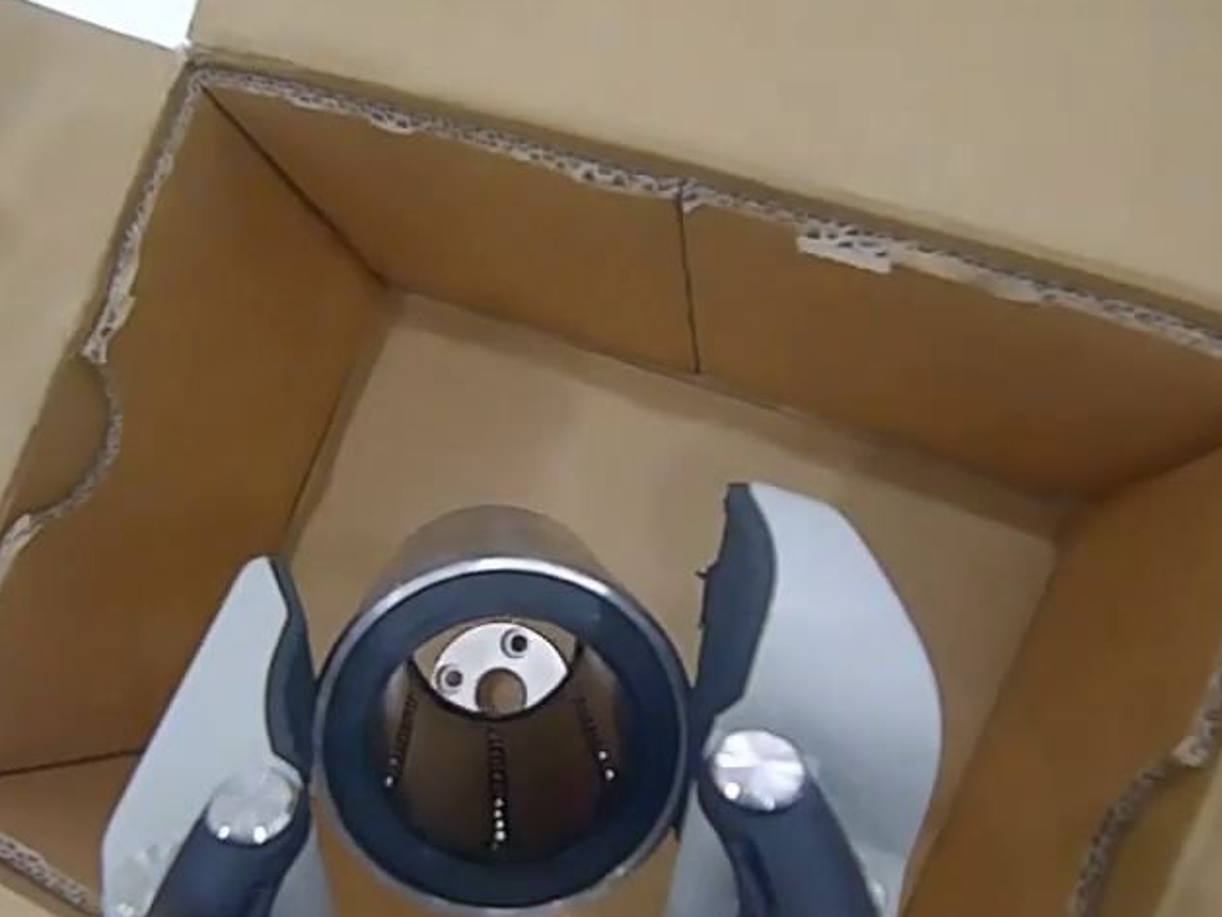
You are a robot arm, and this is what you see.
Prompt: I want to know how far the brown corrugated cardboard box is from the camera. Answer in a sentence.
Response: The distance from the camera to the brown corrugated cardboard box comes out to 7.7 inches.

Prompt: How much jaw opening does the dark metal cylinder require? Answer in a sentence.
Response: The true width of the dark metal cylinder is 1.8 inches.

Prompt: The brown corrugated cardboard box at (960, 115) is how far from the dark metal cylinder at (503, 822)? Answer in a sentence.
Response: The real-world distance between the dark metal cylinder at (503, 822) and the brown corrugated cardboard box at (960, 115) is approximately 7.2 inches.

